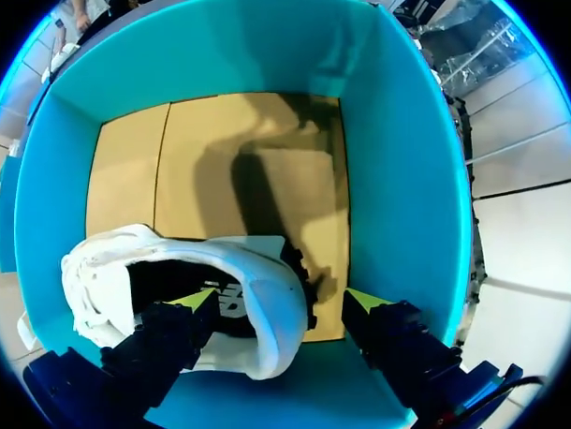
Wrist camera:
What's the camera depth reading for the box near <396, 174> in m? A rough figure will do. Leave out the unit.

0.11

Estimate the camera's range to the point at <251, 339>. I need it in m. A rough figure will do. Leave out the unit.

0.12

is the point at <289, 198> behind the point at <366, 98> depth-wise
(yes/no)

Yes.

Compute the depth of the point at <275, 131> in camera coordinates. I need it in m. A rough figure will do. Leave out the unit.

0.20

